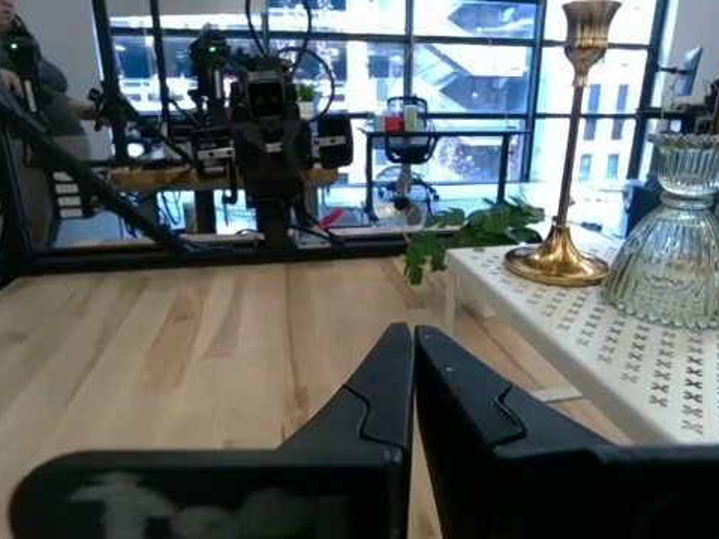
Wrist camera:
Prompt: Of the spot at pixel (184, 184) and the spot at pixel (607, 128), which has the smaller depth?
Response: spot at pixel (184, 184)

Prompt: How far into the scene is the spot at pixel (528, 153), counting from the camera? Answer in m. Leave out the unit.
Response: 4.85

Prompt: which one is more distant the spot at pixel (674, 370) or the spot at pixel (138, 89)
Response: spot at pixel (138, 89)

